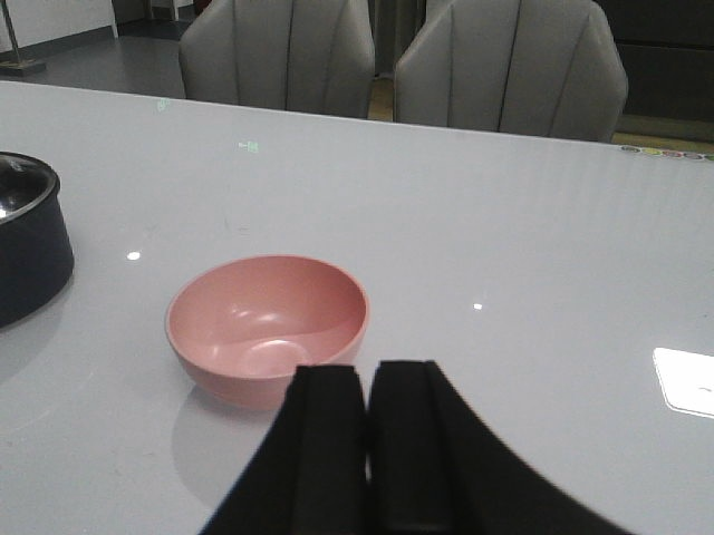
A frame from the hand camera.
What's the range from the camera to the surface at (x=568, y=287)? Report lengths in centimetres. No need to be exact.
Depth: 50 centimetres.
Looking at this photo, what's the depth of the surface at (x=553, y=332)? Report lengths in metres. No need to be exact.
0.45 metres.
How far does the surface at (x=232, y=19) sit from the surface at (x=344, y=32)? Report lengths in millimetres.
Just about 279 millimetres.
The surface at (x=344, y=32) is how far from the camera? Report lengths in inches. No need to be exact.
The surface at (x=344, y=32) sits about 49 inches away.
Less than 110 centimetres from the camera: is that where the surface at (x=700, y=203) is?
yes
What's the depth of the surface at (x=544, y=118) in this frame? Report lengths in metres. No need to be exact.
That's 1.20 metres.
